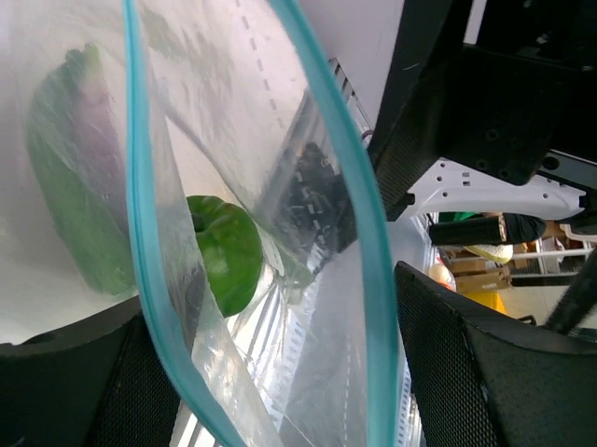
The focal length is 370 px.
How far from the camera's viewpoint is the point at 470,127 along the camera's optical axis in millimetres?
149

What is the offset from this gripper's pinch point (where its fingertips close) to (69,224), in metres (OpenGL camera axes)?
(-0.166, 0.019, -0.112)

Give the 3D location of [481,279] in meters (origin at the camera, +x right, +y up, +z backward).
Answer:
(1.919, -0.572, -3.862)

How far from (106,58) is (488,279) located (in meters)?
4.195

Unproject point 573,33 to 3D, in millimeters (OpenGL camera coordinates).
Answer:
(87, 62, -116)

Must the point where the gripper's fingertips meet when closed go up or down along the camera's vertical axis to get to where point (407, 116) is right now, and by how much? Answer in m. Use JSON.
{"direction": "up", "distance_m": 0.054}

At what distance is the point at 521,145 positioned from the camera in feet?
0.457

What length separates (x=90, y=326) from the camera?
0.278ft

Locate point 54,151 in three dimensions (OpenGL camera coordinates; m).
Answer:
(-0.177, 0.054, -0.259)

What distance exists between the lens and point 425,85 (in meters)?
0.119

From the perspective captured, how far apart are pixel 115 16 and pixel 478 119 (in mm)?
308

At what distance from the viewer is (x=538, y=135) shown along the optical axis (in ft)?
0.438

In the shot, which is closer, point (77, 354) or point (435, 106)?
point (77, 354)

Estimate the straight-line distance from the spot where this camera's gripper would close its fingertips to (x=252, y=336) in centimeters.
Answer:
26.9

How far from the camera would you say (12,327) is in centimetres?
22.9

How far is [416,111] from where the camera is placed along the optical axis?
0.122 meters

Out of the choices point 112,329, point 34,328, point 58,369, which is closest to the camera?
point 58,369

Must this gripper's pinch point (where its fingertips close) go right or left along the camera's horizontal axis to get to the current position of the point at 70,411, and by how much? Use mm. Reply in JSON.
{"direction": "left", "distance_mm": 40}

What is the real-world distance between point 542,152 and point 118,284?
0.286 metres

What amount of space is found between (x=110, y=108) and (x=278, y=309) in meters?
0.270

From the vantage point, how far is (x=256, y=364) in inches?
15.47

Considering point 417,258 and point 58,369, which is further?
point 417,258

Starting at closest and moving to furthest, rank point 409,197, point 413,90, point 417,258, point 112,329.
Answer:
point 112,329
point 413,90
point 409,197
point 417,258

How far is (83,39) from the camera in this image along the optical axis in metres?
0.282

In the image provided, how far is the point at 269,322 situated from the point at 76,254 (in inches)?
8.52

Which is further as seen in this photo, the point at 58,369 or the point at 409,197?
the point at 409,197
